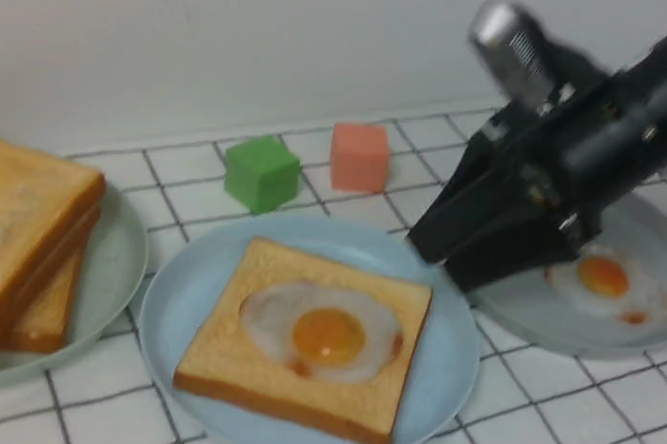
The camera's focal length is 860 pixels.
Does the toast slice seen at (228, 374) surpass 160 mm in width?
No
